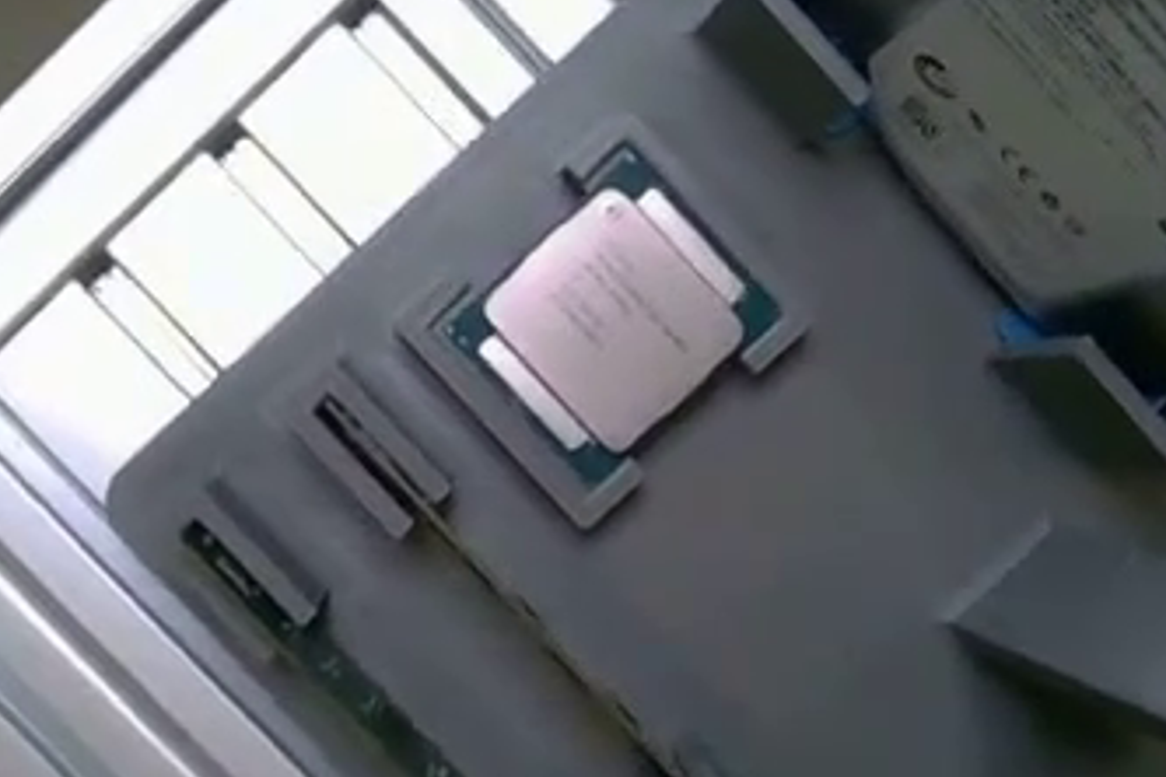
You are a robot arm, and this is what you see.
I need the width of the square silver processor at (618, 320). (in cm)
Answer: Somewhere near 4.3 centimeters.
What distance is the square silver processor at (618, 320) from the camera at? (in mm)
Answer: 278 millimeters.
